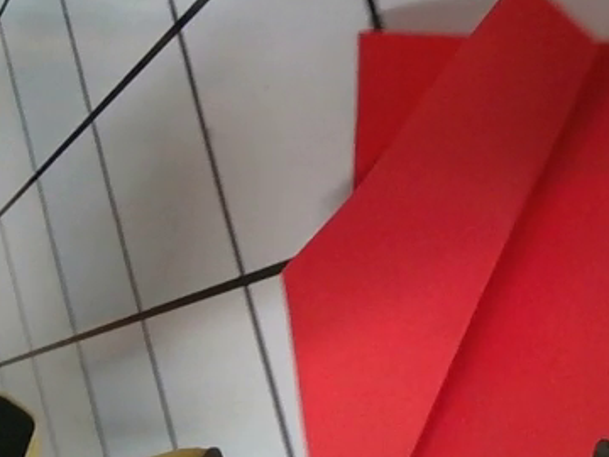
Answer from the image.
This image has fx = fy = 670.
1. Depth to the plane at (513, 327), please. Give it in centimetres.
Close to 15.6 cm.
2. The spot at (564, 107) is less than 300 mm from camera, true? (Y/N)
Y
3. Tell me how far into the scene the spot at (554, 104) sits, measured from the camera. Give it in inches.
Looks like 5.4 in.
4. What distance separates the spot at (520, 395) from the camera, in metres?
Estimated at 0.158 m.
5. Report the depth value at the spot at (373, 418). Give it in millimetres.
It's roughly 182 mm from the lens.
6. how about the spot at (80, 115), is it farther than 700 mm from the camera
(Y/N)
N
